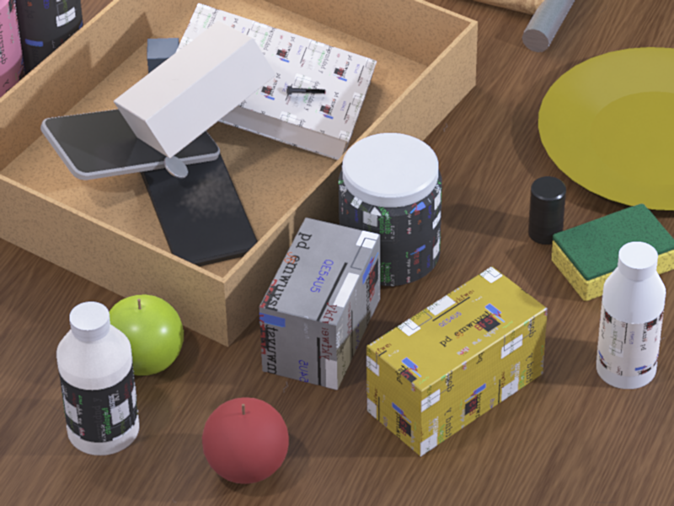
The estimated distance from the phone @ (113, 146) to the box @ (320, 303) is 0.3 m.
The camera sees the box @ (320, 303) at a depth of 1.9 m.
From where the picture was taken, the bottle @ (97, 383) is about 1.8 m away.
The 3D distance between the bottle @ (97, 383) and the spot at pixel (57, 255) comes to 0.2 m.
